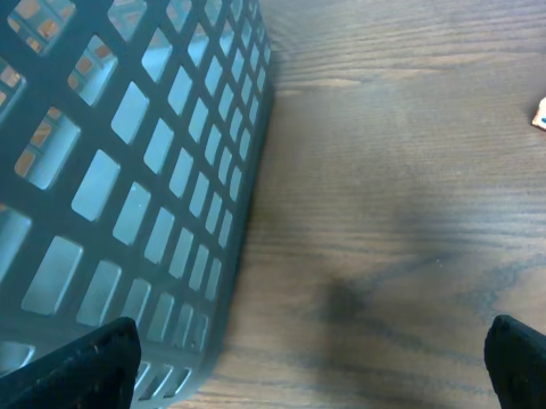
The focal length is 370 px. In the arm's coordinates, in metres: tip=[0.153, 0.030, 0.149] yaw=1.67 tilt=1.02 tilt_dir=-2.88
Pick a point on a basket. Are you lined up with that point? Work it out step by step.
Basket: pixel (108, 97)
Going straight down, the gripper lands at: (371, 388)
Error right in the image ~ -0.073 m
Error up in the image ~ 0.085 m
Image right, in the arm's axes = (cos(yaw), sin(yaw)) = (cos(1.67), sin(1.67)) = (-0.099, 0.995)
Image up, in the arm's axes = (-sin(yaw), cos(yaw)) = (-0.995, -0.099)
Move = error right * image right + error up * image up = -0.073 * (-0.099, 0.995) + 0.085 * (-0.995, -0.099) = (-0.077, -0.081) m
Goal = tip + move = (0.153, 0.030) + (-0.077, -0.081) = (0.076, -0.051) m
Length of the move = sqrt((-0.077)**2 + (-0.081)**2) = 0.112 m
Lined up (within 0.02 m)? 0.112 >= 0.02, so no
